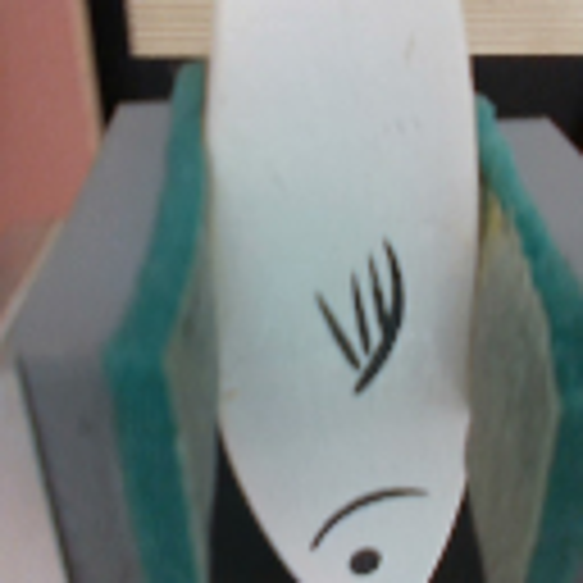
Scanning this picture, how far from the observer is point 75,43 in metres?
0.196

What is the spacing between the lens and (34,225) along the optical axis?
0.215 meters

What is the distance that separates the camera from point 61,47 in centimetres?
19.6

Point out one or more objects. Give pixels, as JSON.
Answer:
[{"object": "fish", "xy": [343, 207]}]

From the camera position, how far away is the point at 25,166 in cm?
20.8
